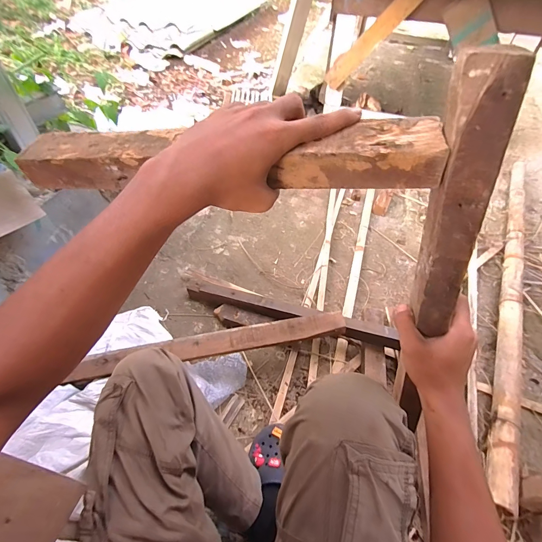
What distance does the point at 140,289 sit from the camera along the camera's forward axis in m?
1.091

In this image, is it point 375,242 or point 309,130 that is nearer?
point 309,130

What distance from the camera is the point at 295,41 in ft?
5.900

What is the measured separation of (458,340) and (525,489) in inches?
25.04

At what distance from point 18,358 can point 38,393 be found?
0.049 m

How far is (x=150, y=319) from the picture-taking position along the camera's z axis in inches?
39.65

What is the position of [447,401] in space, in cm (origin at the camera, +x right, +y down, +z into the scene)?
(19.2, 14.1, 34.3)

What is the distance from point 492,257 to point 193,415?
1260 mm

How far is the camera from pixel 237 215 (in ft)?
4.492

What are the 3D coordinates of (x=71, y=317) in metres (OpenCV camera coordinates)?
(-0.148, 0.035, 0.234)

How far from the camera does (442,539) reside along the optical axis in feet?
1.049

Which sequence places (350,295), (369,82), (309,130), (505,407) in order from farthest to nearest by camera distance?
(369,82), (350,295), (505,407), (309,130)

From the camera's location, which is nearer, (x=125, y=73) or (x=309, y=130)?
(x=309, y=130)

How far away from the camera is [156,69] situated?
7.606 ft

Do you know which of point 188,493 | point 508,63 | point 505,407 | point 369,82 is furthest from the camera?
point 369,82

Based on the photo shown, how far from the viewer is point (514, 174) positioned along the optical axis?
5.246ft

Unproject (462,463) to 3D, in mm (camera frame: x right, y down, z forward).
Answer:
(197, 198, 324)

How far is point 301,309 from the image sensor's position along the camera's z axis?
94.2cm

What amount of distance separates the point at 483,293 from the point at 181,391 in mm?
1116

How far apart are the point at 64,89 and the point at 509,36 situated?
227.9 centimetres

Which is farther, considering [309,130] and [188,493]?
[188,493]

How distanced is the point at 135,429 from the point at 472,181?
0.514m

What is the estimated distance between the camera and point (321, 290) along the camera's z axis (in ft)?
3.656
